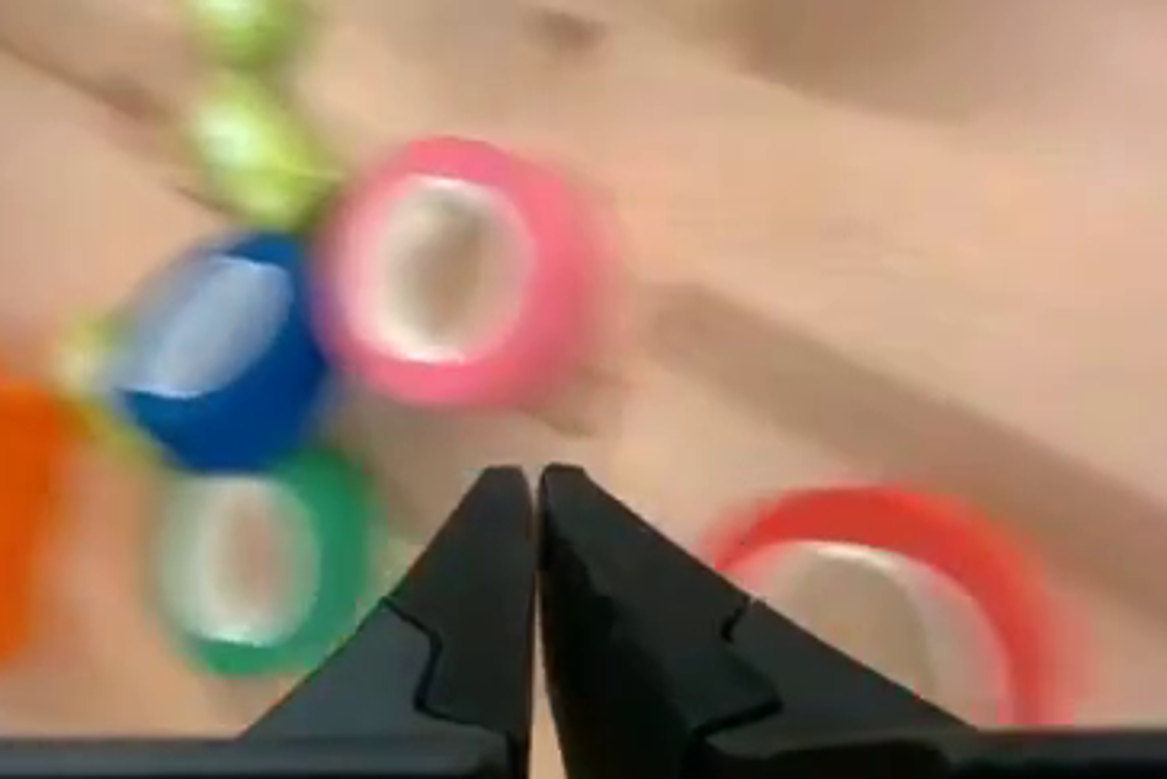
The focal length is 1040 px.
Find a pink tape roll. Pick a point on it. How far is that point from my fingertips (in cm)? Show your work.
Where the fingertips would meet: pixel (555, 529), depth ≈ 10.9 cm
Pink tape roll: pixel (440, 354), depth ≈ 25.3 cm
Forward = object depth - fingertip depth = 25.3 - 10.9 = 14.4 cm
Right of the fingertips ≈ -1.4 cm
Down from the fingertips ≈ -1.8 cm
Straight-line distance = √(forward² + right² + down²) = √(14.4² + (-1.4)² + (-1.8)²) = 14.6 cm
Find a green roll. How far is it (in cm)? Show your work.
Location: (254, 636)
Opposite edges: (256, 474), (284, 671)
Size in pixels = √((284 - 256)² + (671 - 474)²) = 199 px
True size ≈ 5.0 cm
Distance = focal length · true size / size in pixels = 1040 · 5.0 / 199 = 26.1 cm
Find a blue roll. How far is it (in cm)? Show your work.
Location: (226, 367)
Opposite edges: (118, 378), (316, 340)
Size in pixels = √((316 - 118)² + (378 - 340)²) = 202 px
True size ≈ 5.2 cm
Distance = focal length · true size / size in pixels = 1040 · 5.2 / 202 = 26.8 cm
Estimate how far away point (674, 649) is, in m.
0.068
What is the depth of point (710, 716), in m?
0.061
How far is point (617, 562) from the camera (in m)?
0.083
